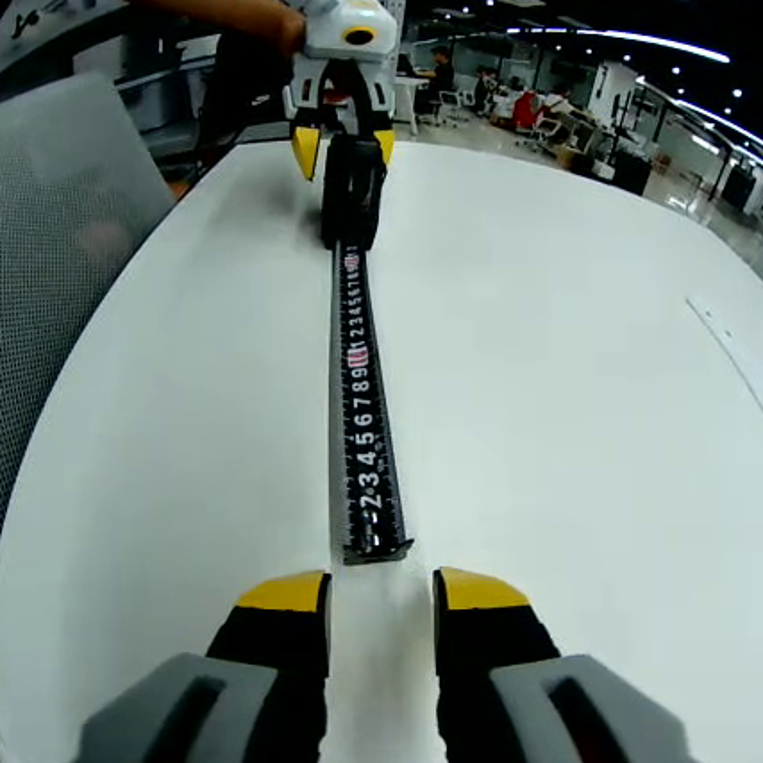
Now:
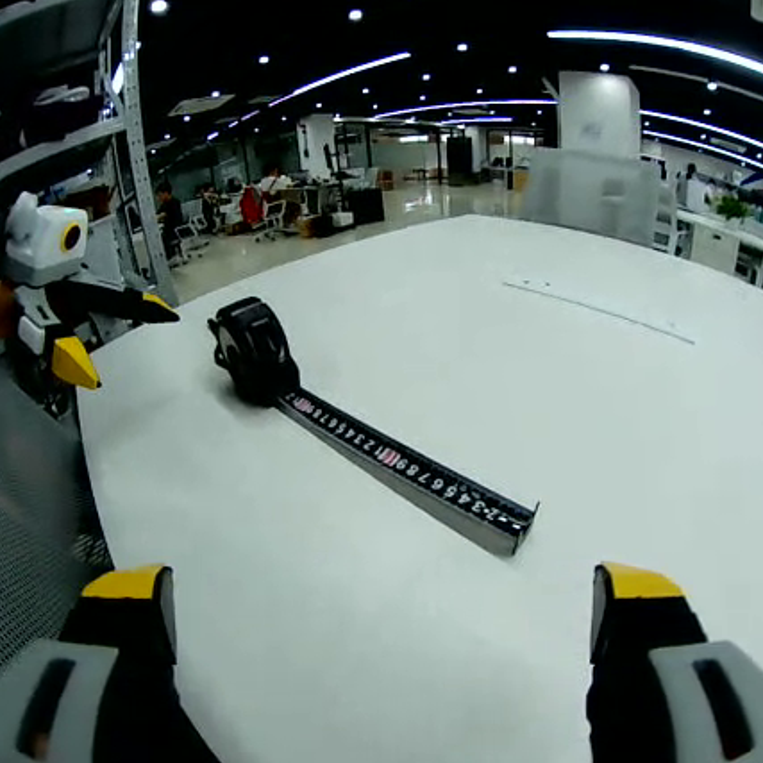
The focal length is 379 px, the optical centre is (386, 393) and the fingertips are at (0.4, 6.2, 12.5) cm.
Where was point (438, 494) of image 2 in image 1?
[350, 430]
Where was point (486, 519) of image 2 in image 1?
[356, 502]
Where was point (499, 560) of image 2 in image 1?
[331, 548]
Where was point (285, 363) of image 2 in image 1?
[367, 214]
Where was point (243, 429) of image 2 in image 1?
[289, 255]
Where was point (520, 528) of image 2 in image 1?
[374, 545]
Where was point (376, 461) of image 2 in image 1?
[341, 353]
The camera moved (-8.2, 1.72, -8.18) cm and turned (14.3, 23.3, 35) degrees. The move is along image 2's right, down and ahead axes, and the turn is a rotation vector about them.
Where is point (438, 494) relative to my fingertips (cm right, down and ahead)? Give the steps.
In image 1: (350, 430)
Lens distortion: small
With the camera's turn undone = (350, 430) rotated by (-14.3, -23.3, -35) degrees = (248, 605)
Parallax in x = 248 − 438 = -190 px
Pixels from centre = 248 − 386 = -138 px
Depth = (focal length × move right − pixels from centre × move ahead) / parallax = (379 × (-8.2) − (-138) × (-8.18)) / (-190) = (-3107.8 − 1128.84) / (-190) = -4236.64 / (-190) = 22.3 cm
Right of the camera ≈ 3.2 cm
Down from the camera ≈ 6.1 cm
Offset = (right, down, depth) − fingertips = (3.2, 6.1, 22.3) − (0.4, 6.2, 12.5) = (2.8, -0.1, 9.8) cm
Between the fingers? no
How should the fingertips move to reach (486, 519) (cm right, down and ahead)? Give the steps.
In image 1: (356, 502)
Lens distortion: small
With the camera's turn undone = (356, 502) rotated by (-14.3, -23.3, -35) degrees = (303, 673)
Parallax in x = 303 − 486 = -183 px
Pixels from centre = 303 − 386 = -83 px
Depth = (focal length × move right − pixels from centre × move ahead) / parallax = (379 × (-8.2) − (-83) × (-8.18)) / (-183) = (-3107.8 − 678.94) / (-183) = -3786.74 / (-183) = 20.7 cm
Right of the camera ≈ 5.9 cm
Down from the camera ≈ 7.4 cm
Offset = (right, down, depth) − fingertips = (5.9, 7.4, 20.7) − (0.4, 6.2, 12.5) = (5.5, 1.2, 8.2) cm
Between the fingers? no
